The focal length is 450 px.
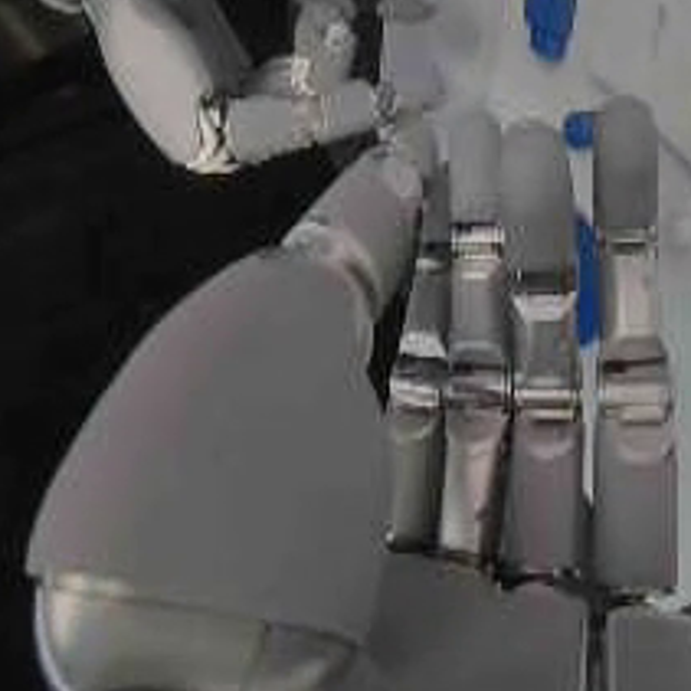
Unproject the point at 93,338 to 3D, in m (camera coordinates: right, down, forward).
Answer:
(-0.536, -0.003, 0.868)

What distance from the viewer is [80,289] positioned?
3.015 ft

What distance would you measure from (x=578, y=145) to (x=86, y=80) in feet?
4.698

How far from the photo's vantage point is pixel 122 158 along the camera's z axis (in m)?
1.109

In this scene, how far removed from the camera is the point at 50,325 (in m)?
0.878

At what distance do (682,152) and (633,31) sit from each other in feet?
0.132

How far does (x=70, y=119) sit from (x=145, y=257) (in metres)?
0.605

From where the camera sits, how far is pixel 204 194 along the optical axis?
1.055 m

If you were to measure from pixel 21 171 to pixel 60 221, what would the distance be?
11.45 inches

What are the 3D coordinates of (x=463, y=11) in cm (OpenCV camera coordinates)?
(6.6, -14.9, 21.7)

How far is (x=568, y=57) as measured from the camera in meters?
0.167

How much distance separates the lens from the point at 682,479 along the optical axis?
0.168 meters

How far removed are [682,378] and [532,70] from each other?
136 millimetres

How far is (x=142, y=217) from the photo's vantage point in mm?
1015

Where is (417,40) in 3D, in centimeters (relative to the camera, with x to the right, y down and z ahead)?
(5.0, -16.8, 27.8)

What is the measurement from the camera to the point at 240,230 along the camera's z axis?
1.019 metres

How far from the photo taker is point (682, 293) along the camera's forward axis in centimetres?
14.7

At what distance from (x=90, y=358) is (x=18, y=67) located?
0.823 m
